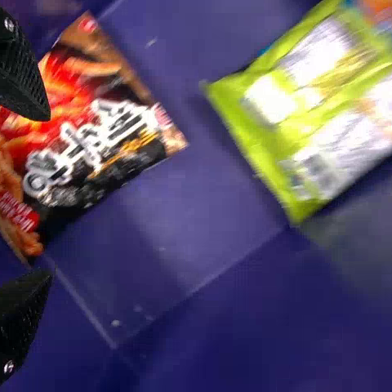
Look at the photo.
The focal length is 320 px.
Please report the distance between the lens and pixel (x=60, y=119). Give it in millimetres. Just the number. 318
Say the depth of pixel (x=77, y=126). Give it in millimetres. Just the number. 319
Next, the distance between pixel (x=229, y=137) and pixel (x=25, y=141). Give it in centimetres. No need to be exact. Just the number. 22
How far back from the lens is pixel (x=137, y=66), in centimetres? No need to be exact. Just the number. 35
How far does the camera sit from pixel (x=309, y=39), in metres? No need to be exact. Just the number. 0.29
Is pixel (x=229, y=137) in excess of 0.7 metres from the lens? no
